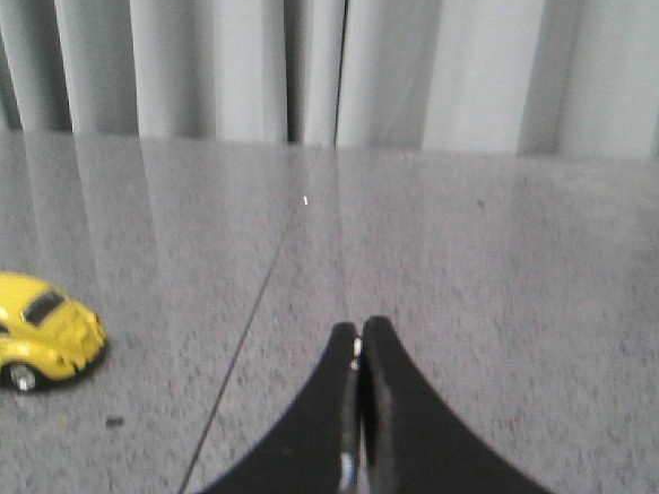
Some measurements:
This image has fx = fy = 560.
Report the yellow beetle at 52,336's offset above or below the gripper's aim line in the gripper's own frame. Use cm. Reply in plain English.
Move the gripper 7.4 cm down.
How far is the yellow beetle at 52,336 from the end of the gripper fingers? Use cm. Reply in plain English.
Approximately 20.3 cm.
